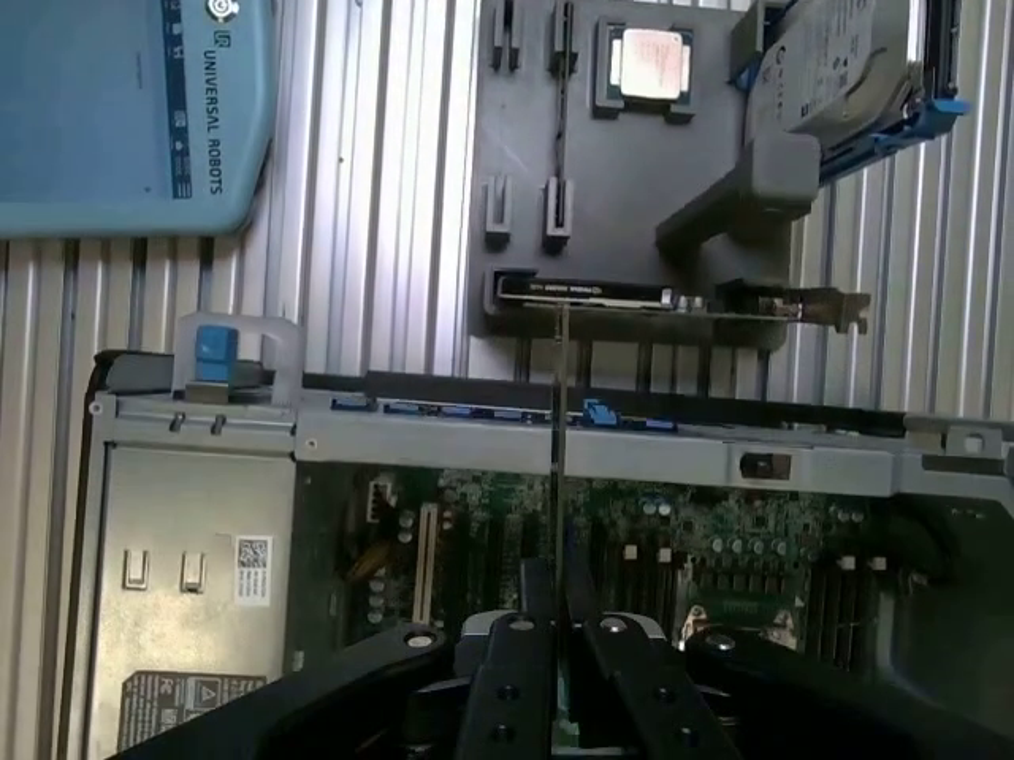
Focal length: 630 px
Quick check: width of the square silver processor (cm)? 5.0 cm
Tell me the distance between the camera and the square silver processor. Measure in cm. 38.1 cm
